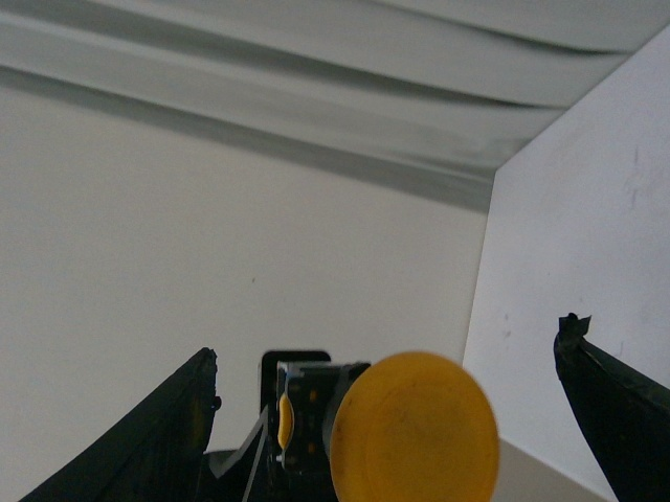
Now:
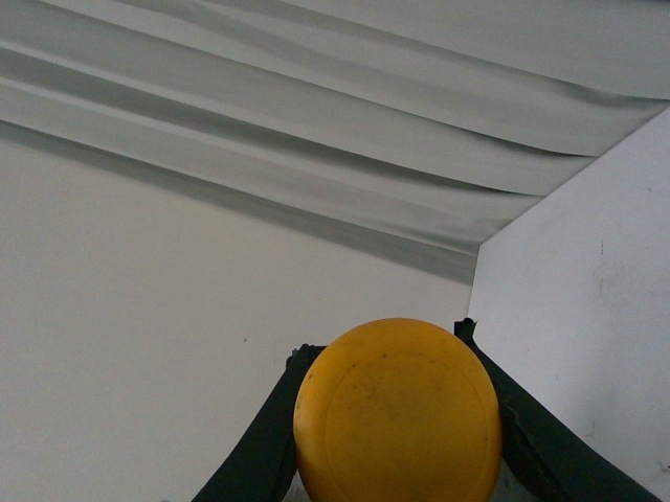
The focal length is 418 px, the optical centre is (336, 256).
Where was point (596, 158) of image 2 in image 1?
[631, 54]
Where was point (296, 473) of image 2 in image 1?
on the gripper
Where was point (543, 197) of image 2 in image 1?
[568, 108]
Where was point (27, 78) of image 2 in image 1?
out of view
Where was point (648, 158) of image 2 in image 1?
out of view
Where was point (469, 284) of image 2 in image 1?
[484, 213]
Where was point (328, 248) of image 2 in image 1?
[334, 181]
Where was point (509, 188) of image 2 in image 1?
[529, 100]
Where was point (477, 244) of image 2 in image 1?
[493, 169]
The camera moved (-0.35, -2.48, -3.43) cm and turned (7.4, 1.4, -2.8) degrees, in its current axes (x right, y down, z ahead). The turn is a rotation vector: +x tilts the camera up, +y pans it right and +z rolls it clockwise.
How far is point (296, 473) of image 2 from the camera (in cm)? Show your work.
In image 1: it moves with the camera, so can't triangulate
Estimated depth ~ 7.2 cm
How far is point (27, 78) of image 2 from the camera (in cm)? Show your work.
In image 1: out of view, so can't triangulate
Estimated depth ~ 63.7 cm
